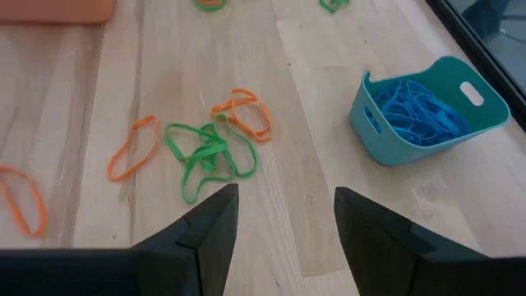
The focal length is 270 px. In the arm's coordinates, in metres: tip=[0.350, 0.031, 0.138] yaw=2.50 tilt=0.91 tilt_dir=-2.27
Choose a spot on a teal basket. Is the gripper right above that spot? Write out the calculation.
Teal basket: at (449, 72)
Spot straight below the gripper: (263, 256)
Offset right in the picture ≈ 0.226 m
Offset up in the picture ≈ 0.206 m
Picture right, in the arm's axes = (cos(yaw), sin(yaw)) = (cos(2.50), sin(2.50)) = (-0.801, 0.598)
Picture up, in the arm's axes = (-sin(yaw), cos(yaw)) = (-0.598, -0.801)
Move = offset right · picture right + offset up · picture up = 0.226 · (-0.801, 0.598) + 0.206 · (-0.598, -0.801) = (-0.304, -0.030) m
Goal = tip + move = (0.350, 0.031) + (-0.304, -0.030) = (0.046, 0.001) m
Length of the move = √((-0.304)² + (-0.030)²) = 0.305 m
Lined up (within 0.02 m)? 0.305 ≥ 0.02, so no
